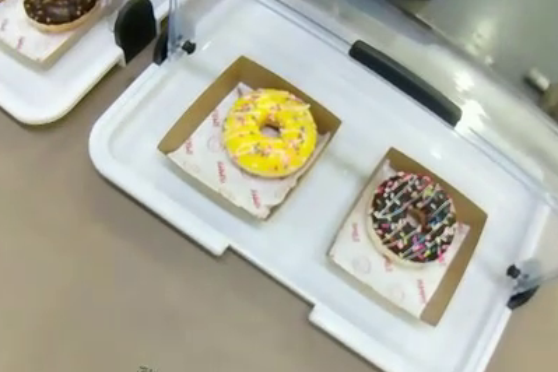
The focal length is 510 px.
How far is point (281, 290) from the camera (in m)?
0.490
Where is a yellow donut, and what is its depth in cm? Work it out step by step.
Position in the image: (279, 150)
Edges: (223, 133), (316, 133)
Size in pixels = 316 − 223 = 93 px
Physical size ≈ 9.4 cm
Depth = focal length × physical size ÷ size in pixels = 510 × 9.4 ÷ 93 = 51.5 cm
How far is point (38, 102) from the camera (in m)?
0.477
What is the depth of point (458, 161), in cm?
55.6
